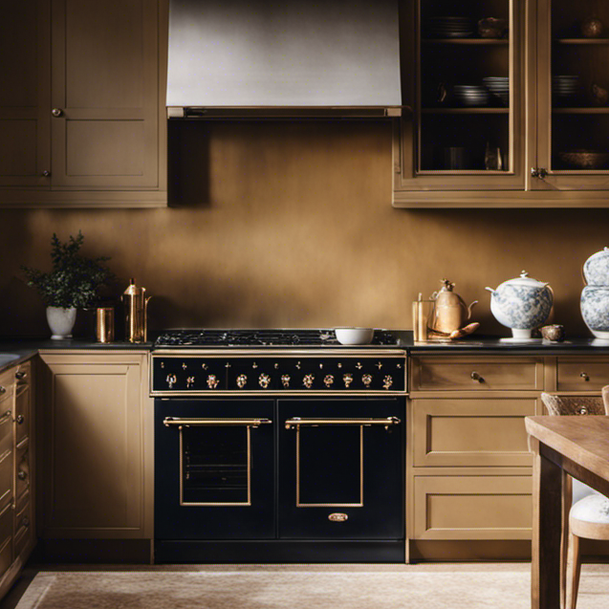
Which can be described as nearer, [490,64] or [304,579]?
[304,579]

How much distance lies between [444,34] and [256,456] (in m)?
2.14

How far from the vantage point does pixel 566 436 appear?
2.51 m

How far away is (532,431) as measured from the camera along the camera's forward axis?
2744 mm

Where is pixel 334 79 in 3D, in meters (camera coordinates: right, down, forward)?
(0.13, -1.00, 4.17)

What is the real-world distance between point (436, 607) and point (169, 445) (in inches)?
51.0

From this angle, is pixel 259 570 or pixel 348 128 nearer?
pixel 259 570

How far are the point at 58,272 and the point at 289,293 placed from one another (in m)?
1.15

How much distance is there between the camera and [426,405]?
403 cm

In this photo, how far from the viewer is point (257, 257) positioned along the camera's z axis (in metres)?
4.63

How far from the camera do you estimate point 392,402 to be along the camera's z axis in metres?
4.01

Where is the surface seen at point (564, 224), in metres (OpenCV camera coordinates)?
(1.31, -0.40, 4.75)

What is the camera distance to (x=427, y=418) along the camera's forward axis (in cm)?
403

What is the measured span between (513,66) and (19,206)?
94.1 inches

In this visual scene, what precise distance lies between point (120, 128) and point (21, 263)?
2.87 ft

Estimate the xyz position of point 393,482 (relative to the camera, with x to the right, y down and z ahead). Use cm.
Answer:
(39, 78, 400)

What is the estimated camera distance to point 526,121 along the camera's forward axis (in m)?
4.37

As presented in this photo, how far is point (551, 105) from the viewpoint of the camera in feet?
14.4

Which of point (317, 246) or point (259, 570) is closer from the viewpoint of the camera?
point (259, 570)

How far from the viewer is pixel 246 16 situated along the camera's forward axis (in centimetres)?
420

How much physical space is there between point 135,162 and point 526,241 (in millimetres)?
1991
